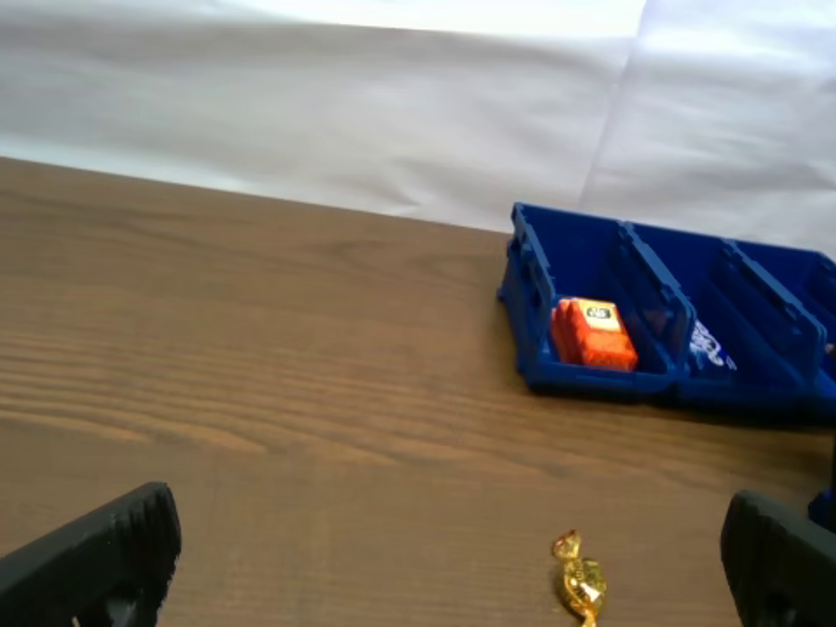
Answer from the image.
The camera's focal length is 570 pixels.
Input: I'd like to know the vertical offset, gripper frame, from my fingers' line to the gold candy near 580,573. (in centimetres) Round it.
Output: Down: 16 cm
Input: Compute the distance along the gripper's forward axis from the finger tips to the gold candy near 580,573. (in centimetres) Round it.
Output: 12 cm
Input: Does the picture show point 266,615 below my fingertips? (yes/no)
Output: Yes
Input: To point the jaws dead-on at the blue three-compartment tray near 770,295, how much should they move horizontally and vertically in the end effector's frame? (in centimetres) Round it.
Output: Right: 23 cm, then down: 10 cm
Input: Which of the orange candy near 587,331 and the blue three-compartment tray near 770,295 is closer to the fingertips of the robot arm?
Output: The orange candy
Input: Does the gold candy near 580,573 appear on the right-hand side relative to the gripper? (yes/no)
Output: Yes
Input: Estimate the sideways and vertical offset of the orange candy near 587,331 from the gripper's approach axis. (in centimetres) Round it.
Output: Right: 9 cm, then down: 11 cm
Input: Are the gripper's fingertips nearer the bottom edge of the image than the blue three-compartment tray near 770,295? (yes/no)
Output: Yes
